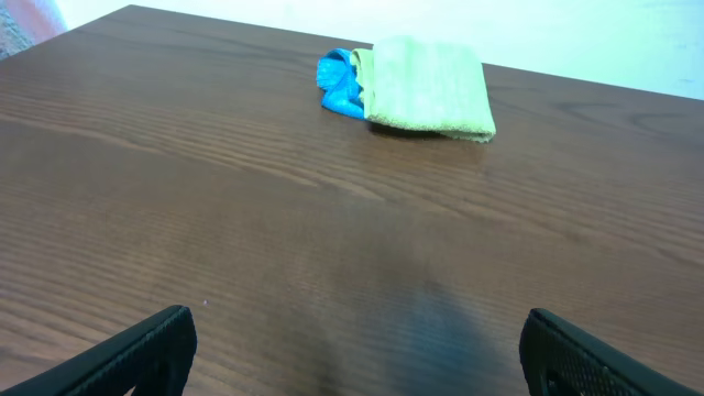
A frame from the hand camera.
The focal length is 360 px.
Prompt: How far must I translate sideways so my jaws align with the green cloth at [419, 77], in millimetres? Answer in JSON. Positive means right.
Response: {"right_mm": 70}

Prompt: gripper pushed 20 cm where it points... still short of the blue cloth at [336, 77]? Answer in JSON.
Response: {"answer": true}

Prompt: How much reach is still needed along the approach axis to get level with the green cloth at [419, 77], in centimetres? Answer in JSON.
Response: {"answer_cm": 33.6}

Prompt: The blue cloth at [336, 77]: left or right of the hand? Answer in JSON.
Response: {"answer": "left"}

